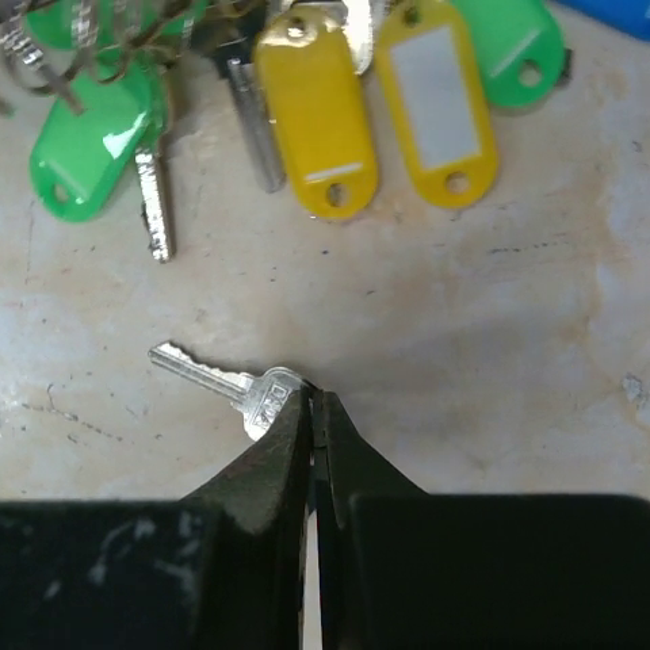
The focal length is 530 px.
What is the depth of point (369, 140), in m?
0.129
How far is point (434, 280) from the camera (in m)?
0.146
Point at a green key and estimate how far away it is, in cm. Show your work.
Position in the image: (515, 33)
Endpoints: (478, 57), (558, 27)
Size in pixels = sqrt((558 - 478)**2 + (57 - 27)**2) = 85 px
Real size ~ 1.9 cm
Depth = focal length * real size / size in pixels = 530 * 1.9 / 85 = 11.8 cm
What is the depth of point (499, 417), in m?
0.160
